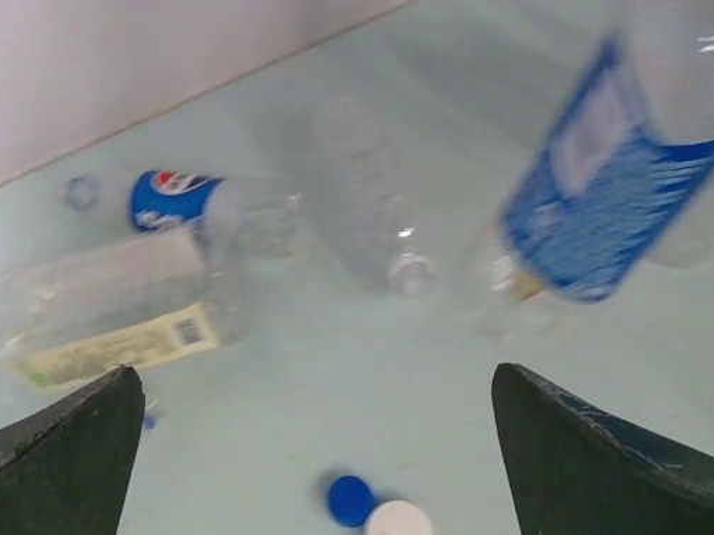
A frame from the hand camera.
Using the usual image convention with the origin at the top-left corner, which has a smaller row index: the blue cap at pixel [349, 499] or the bottle at pixel [360, 213]?
Answer:
The bottle
With a gradient filter shading the upper part of the frame, which of the white cap at pixel [398, 531] or the bottle at pixel [360, 213] receives heavier shading?
Answer:
The bottle
